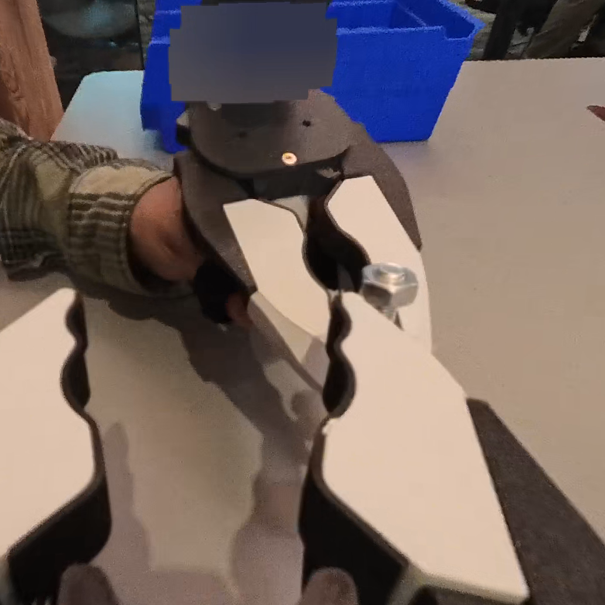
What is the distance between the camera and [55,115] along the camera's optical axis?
30.10 inches

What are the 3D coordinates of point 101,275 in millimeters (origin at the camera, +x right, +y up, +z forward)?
(-129, 16, 282)

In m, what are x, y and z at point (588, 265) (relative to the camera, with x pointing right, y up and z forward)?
(0.195, 0.024, 0.385)

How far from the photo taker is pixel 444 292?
0.35 meters

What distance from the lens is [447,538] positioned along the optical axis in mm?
68

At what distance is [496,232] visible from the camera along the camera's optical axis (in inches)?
15.99

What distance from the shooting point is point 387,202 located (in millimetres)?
207

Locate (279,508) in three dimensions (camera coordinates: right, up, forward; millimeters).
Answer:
(-13, -98, 219)

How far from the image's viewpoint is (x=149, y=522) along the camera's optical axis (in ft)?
0.67

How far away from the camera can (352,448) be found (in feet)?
0.26

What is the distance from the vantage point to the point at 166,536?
0.20 meters

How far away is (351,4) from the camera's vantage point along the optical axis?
589 millimetres
